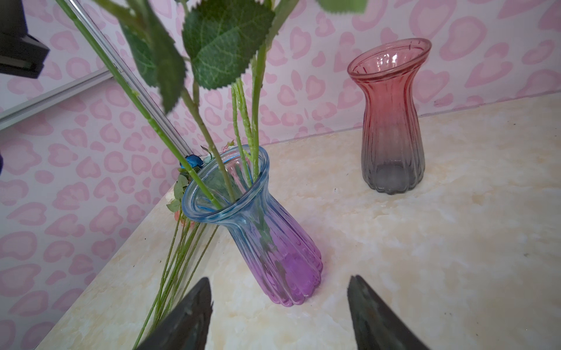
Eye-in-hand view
**Question:** Is a leftward sweep from the image centre the one that risks meeting the red vase located at <400, 164>?
1. yes 2. no
**Answer:** 2. no

**Question:** Suppose the robot wants the red vase located at <400, 164> dead centre in its view. Should it rotate the camera right or left?
1. left 2. right
**Answer:** 2. right

